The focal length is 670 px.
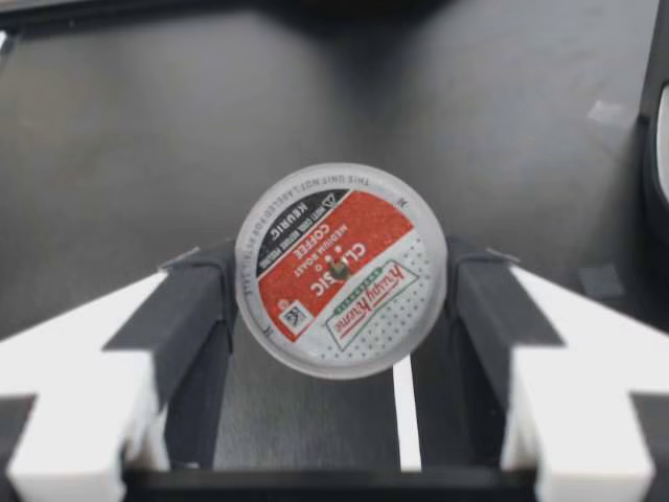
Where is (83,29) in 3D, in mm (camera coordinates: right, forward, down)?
(-195, 522, -182)

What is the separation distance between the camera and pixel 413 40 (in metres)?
0.458

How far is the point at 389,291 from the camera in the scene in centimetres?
11.8

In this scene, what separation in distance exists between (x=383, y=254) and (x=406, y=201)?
1.0 centimetres

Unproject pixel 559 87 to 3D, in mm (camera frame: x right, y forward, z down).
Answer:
(142, 414, -108)

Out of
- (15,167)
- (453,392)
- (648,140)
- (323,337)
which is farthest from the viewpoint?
(15,167)

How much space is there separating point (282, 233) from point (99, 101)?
15.33 inches

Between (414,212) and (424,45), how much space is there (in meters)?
0.365

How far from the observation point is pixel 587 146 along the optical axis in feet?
1.255

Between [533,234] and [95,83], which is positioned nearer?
[533,234]

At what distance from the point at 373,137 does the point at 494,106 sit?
0.255 feet

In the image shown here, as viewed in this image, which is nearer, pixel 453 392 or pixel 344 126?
pixel 453 392

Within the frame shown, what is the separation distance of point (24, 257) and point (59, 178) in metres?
0.063

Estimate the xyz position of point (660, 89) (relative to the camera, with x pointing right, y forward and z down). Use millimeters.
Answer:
(180, 365, -94)

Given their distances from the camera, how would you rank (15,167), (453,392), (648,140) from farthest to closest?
1. (15,167)
2. (648,140)
3. (453,392)

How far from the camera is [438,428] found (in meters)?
0.291

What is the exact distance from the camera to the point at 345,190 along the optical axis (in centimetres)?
12.0

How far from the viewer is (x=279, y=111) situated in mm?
432

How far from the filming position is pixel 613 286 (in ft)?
1.071

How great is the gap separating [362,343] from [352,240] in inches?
0.73

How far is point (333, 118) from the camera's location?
42.2 centimetres

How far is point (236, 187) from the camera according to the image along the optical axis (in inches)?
15.53
